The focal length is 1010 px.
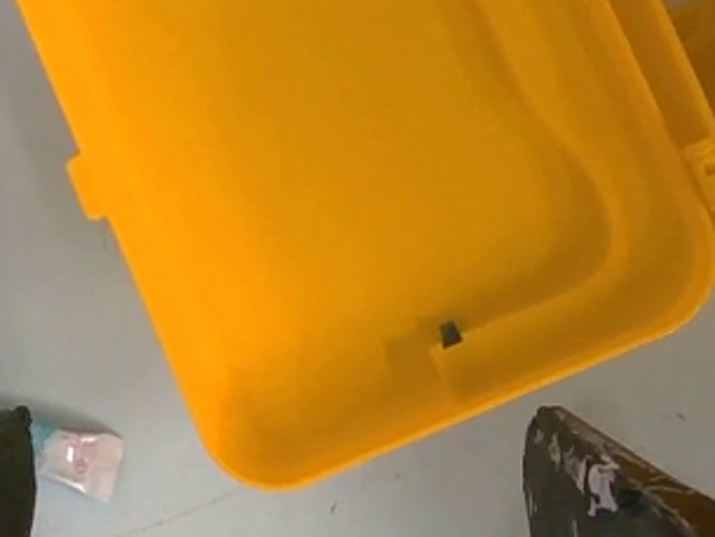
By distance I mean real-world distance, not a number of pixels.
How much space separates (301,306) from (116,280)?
10.1 cm

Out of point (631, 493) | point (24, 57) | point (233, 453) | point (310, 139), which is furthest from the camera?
point (24, 57)

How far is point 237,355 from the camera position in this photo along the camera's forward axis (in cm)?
31.3

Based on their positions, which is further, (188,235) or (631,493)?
(188,235)

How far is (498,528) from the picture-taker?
15.37 inches

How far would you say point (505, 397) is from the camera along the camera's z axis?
29.1cm

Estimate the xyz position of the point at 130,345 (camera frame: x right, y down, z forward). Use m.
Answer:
(-0.088, 0.030, 0.382)

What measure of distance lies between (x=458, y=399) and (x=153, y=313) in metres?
0.095

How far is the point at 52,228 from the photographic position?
0.384 meters

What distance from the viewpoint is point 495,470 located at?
0.393 metres

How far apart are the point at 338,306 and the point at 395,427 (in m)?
0.043

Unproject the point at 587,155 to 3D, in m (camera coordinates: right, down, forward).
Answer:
(0.067, -0.033, 0.305)

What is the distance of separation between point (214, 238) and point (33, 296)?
4.04 inches

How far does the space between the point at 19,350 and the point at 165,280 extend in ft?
0.336

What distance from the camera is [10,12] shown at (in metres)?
0.393

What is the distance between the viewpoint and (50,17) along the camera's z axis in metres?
0.316

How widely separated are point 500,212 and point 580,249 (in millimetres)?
26

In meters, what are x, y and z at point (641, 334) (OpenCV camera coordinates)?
(0.079, 0.019, 0.289)

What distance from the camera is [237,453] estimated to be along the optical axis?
0.301 m

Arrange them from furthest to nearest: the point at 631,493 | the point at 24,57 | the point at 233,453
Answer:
the point at 24,57 > the point at 233,453 > the point at 631,493

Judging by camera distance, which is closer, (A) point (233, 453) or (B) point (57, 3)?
(A) point (233, 453)

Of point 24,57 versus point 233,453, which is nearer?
point 233,453

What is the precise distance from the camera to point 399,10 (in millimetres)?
320
